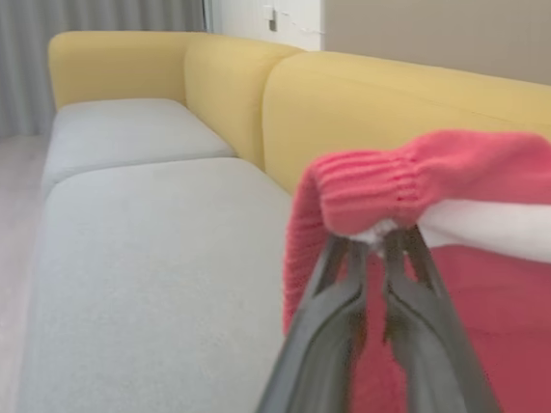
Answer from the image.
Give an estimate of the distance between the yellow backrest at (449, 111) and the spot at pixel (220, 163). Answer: 2.7 feet
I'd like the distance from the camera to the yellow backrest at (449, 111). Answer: 2.4 feet
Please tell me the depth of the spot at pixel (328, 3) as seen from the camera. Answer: 5.5 feet
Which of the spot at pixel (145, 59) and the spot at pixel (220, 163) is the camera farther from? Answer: the spot at pixel (145, 59)
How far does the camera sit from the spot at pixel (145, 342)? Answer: 2.2 feet
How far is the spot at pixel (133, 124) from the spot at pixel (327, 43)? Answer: 2.7 feet
